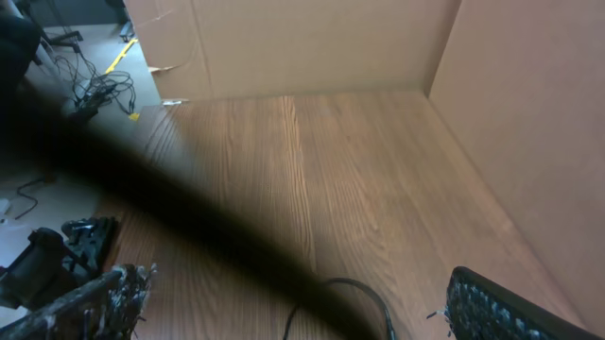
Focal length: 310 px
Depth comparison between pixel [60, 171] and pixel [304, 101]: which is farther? pixel [60, 171]
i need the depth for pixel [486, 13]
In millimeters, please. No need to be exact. 619
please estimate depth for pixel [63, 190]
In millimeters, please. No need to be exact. 1813
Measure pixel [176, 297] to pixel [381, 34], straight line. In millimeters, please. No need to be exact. 769
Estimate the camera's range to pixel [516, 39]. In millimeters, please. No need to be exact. 545
